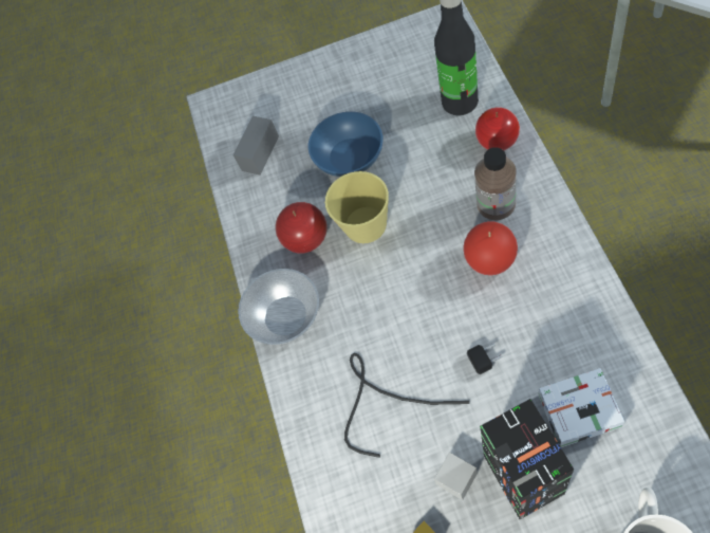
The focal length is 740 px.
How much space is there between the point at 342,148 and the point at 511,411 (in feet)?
1.821

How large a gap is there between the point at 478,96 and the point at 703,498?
0.672 m

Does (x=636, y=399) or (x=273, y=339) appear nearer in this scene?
(x=636, y=399)

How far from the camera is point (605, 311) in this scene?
39.16 inches

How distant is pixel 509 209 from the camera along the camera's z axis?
1.075 metres

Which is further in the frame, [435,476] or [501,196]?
[501,196]

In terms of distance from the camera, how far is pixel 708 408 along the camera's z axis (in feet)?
5.592

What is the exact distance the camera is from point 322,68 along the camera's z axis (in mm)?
1285

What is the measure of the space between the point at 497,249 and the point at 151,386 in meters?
1.288

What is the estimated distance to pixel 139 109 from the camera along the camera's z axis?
2.461 m

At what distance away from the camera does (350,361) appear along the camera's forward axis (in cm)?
102.7

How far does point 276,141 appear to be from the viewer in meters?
1.229

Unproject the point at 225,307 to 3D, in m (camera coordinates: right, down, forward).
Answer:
(-0.355, 0.112, 2.069)

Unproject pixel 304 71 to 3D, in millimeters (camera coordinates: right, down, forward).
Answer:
(-86, -336, 1289)

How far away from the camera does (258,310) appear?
3.546 feet

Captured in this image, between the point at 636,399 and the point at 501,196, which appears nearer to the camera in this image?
the point at 636,399

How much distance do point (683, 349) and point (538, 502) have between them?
3.619 feet

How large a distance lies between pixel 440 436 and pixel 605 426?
0.209 m

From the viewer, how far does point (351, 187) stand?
43.37 inches

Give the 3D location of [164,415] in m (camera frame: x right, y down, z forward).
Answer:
(-0.492, 0.384, 1.957)

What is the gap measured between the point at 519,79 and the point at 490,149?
134.1 cm
